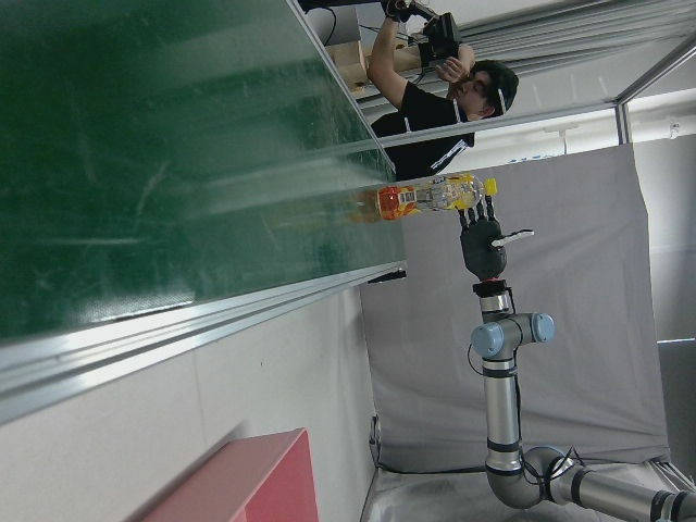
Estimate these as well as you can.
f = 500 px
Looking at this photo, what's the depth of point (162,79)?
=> Roughly 206 mm.
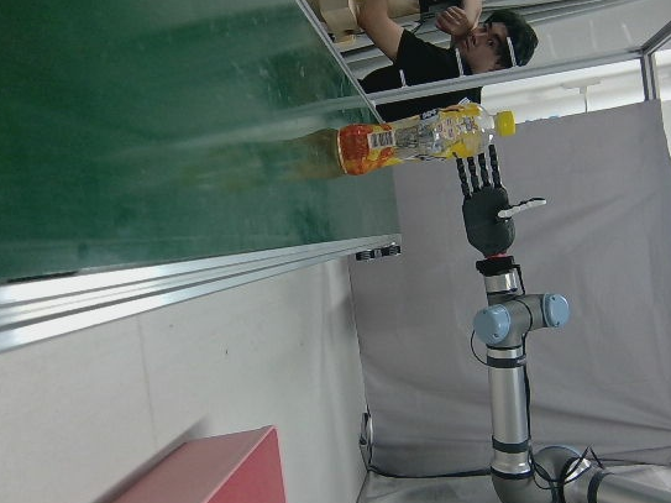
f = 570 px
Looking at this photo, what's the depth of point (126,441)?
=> Roughly 552 mm.
